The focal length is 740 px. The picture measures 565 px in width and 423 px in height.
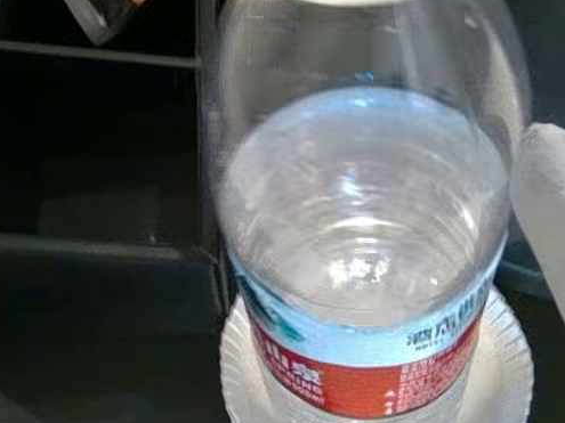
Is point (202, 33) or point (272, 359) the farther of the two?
point (202, 33)

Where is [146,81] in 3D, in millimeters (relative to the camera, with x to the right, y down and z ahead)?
(-52, -50, 279)

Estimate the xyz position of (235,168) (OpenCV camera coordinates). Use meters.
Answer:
(-0.009, -0.008, 0.137)

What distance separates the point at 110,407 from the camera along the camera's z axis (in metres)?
0.273

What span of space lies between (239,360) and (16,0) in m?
0.169

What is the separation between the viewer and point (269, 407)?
0.870 ft

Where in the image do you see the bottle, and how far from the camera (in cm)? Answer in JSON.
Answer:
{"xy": [368, 235], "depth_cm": 14.2}

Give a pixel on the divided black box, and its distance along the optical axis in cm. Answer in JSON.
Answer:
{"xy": [82, 143], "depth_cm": 30.5}

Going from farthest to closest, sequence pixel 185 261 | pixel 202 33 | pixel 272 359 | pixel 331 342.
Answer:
pixel 202 33
pixel 185 261
pixel 272 359
pixel 331 342

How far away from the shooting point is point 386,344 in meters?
0.169

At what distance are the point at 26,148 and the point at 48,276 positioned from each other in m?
0.079

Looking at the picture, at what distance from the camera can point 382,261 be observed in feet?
0.478

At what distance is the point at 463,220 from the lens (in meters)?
0.142

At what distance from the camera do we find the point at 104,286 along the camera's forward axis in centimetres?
24.2

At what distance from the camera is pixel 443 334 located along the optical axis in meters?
0.177

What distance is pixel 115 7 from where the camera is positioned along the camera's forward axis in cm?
30.2

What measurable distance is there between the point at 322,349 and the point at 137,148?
0.163m

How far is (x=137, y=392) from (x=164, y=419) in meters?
0.014

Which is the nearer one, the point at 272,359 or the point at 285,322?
the point at 285,322
